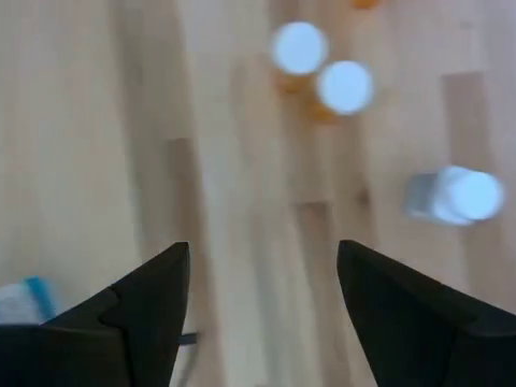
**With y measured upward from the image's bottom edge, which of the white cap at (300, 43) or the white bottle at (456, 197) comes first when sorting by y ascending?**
the white bottle

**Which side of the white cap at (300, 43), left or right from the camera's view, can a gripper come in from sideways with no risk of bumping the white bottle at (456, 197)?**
left

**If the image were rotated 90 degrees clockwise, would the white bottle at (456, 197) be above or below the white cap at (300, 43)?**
below

